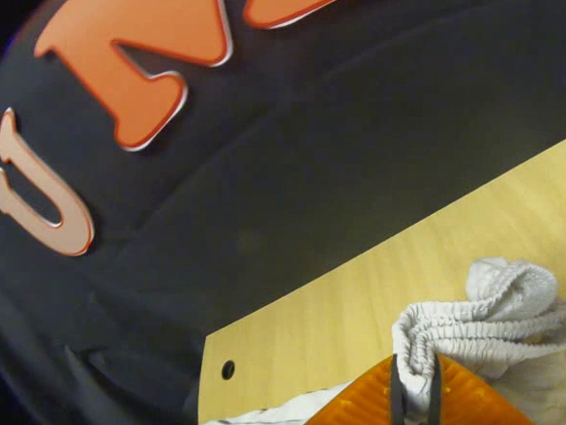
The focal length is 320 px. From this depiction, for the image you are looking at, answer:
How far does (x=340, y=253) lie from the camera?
54.2cm

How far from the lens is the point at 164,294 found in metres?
0.628

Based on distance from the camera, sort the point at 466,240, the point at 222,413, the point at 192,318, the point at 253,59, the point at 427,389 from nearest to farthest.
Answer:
1. the point at 427,389
2. the point at 253,59
3. the point at 466,240
4. the point at 222,413
5. the point at 192,318

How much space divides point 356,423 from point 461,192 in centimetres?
47.8

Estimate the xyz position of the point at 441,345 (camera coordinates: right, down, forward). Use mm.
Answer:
(70, 73, 121)

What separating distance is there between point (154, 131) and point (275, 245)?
290 millimetres

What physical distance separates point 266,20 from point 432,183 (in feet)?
1.185

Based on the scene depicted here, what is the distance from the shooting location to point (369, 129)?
14.96 inches

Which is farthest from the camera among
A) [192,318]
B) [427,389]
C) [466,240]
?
[192,318]

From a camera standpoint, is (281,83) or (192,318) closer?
(281,83)

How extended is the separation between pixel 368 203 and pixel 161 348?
0.677 metres

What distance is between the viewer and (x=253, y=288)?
60.7cm

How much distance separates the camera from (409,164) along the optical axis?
1.369 ft

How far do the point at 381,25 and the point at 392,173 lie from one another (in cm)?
24.2

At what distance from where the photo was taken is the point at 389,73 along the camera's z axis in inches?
12.63

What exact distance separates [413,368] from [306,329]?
419 millimetres

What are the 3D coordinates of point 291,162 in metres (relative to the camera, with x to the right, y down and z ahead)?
(0.009, -0.076, 0.420)

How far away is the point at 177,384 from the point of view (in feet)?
2.455

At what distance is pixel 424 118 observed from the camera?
1.188 ft

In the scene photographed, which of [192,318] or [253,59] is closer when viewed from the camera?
[253,59]

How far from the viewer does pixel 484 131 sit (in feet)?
1.199

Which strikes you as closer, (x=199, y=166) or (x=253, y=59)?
(x=253, y=59)

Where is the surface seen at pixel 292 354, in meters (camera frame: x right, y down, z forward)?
(-0.002, 0.267, 0.480)
